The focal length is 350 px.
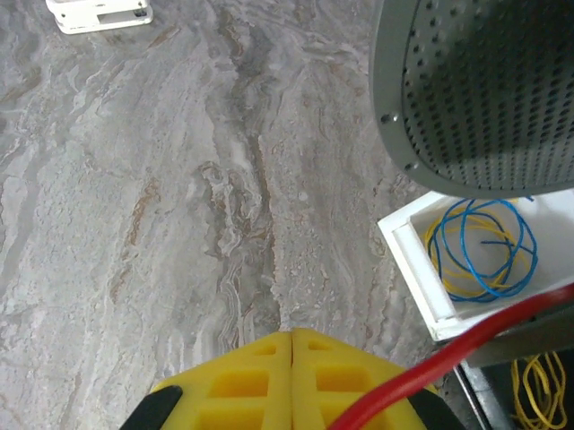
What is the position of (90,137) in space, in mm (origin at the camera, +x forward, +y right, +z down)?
(361, -206, -81)

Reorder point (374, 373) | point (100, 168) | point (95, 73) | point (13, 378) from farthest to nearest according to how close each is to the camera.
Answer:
point (95, 73)
point (100, 168)
point (13, 378)
point (374, 373)

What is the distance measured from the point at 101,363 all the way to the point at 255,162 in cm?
23.5

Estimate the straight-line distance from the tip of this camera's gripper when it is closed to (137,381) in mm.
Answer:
253

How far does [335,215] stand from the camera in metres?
0.371

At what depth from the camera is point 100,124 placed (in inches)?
14.49

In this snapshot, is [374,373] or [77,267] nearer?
[374,373]

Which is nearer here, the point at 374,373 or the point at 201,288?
the point at 374,373

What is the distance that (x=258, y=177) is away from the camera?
1.227 ft

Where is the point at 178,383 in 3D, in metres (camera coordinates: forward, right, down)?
(0.065, -0.020, 0.031)

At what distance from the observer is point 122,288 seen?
312mm

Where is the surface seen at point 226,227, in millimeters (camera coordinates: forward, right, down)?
(348, -61, 12)

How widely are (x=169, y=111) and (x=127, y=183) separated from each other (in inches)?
3.77

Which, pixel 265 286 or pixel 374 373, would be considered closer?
pixel 374 373

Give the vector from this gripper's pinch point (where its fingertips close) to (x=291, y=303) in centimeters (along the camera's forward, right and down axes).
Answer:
(23.7, 0.2, 4.8)

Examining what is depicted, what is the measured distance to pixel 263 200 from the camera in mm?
365

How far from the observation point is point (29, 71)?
0.379 m

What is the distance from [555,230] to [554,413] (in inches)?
6.70

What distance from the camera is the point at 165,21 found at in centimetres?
43.3

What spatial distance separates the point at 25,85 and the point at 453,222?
0.483 metres

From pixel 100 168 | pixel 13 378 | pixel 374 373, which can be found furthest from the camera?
pixel 100 168

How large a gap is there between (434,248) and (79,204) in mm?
352

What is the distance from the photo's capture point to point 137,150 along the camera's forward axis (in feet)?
1.195

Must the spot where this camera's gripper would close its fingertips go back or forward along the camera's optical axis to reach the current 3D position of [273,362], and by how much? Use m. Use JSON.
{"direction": "back", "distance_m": 0.021}

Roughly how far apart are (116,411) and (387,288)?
263 mm

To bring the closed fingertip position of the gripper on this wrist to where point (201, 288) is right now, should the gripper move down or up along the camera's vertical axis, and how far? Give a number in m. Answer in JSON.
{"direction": "down", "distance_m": 0.032}

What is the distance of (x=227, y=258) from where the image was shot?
337 mm
